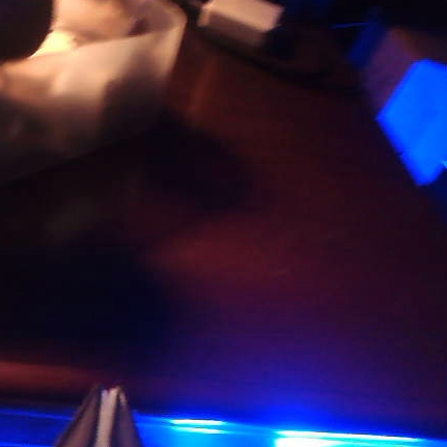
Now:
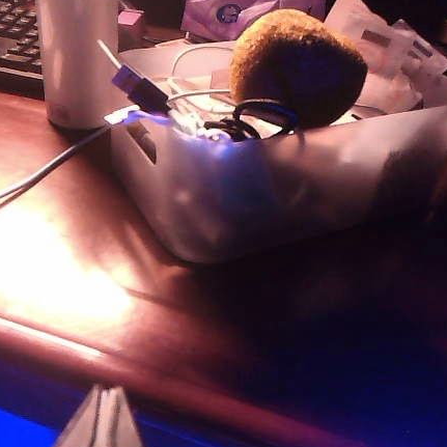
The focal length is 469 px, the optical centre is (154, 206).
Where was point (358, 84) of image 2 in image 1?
[50, 11]
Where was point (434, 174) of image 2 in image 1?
[156, 98]
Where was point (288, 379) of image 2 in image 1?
[2, 319]
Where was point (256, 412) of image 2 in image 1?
out of view
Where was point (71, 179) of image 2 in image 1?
out of view
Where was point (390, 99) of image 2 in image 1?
[108, 22]
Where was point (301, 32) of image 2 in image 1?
out of view
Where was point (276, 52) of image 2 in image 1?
out of view
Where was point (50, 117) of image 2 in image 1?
out of view
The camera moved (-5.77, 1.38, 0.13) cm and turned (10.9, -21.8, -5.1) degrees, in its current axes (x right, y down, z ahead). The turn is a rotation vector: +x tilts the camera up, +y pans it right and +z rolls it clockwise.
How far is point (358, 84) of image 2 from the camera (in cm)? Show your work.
Same point in image 1: (50, 11)
Lens distortion: small
With the camera's turn undone = (50, 11) rotated by (-10.9, 21.8, 5.1) degrees = (245, 110)
Shift in x = 245 - 358 = -113 px
Pixels from centre = 245 - 154 = 91 px
Depth = (focal length · move right - pixels from centre · move ahead) / shift = (469 · (-5.77) - 91 · 0.13) / (-113) = (-2706.13 - 11.83) / (-113) = -2717.96 / (-113) = 24.1 cm
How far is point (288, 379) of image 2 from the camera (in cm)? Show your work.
Same point in image 1: (2, 319)
Lens distortion: small
With the camera's turn undone = (2, 319) rotated by (-10.9, 21.8, 5.1) degrees = (169, 405)
Shift in x = 169 - 288 = -119 px
Pixels from centre = 169 - 154 = 15 px
Depth = (focal length · move right - pixels from centre · move ahead) / shift = (469 · (-5.77) - 15 · 0.13) / (-119) = (-2706.13 - 1.95) / (-119) = -2708.08 / (-119) = 22.8 cm
